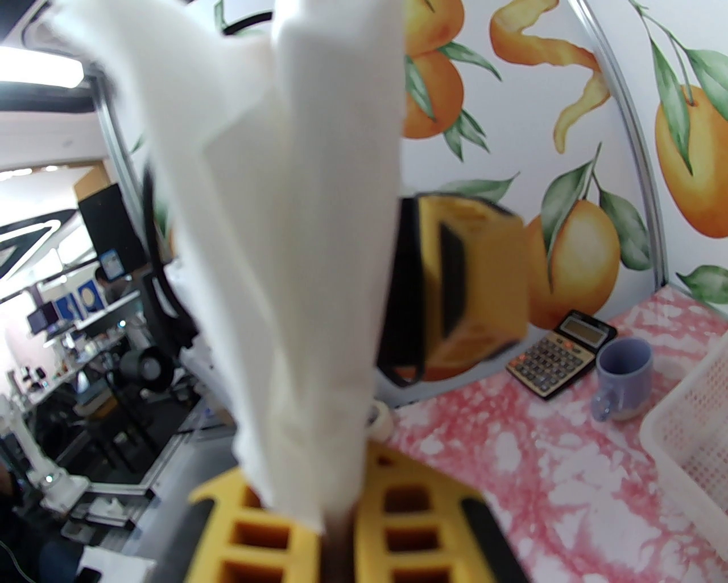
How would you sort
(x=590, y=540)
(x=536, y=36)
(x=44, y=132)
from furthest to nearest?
(x=44, y=132) → (x=536, y=36) → (x=590, y=540)

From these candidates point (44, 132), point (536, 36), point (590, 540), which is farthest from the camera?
point (44, 132)

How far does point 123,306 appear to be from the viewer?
876mm

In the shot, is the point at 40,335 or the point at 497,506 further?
the point at 40,335

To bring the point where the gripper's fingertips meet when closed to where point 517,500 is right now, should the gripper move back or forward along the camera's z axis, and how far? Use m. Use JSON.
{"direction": "forward", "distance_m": 0.283}

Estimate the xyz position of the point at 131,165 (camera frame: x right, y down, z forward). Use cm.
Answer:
(-44.9, -23.3, 69.2)

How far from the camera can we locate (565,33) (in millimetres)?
528

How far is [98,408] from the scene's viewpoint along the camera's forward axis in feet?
7.809

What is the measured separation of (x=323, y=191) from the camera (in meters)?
0.054

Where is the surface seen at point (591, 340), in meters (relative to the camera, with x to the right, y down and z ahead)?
(0.436, 0.113, 0.544)

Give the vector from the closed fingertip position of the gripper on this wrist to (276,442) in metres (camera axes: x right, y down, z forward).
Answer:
(-0.013, -0.021, -0.032)

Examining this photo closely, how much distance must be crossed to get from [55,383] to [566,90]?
13.494 ft

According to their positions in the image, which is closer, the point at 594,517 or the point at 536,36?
the point at 594,517

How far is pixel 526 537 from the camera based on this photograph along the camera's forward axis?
311mm

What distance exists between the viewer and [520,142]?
611mm

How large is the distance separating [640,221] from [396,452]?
845 millimetres

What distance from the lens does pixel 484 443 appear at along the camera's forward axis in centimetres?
50.6

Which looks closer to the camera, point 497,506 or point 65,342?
point 497,506

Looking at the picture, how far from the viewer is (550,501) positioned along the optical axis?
342mm

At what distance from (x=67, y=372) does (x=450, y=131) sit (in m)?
3.731

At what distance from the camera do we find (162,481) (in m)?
0.714

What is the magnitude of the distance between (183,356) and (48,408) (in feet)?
11.820

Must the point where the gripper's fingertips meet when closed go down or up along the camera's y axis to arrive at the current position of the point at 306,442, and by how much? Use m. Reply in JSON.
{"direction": "up", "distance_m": 0.022}

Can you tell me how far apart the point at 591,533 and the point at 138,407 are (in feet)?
12.755

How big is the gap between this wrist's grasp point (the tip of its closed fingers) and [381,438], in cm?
57.6

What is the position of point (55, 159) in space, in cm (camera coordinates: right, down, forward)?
(-289.9, -117.3, 281.5)

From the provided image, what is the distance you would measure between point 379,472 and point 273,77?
0.251 feet
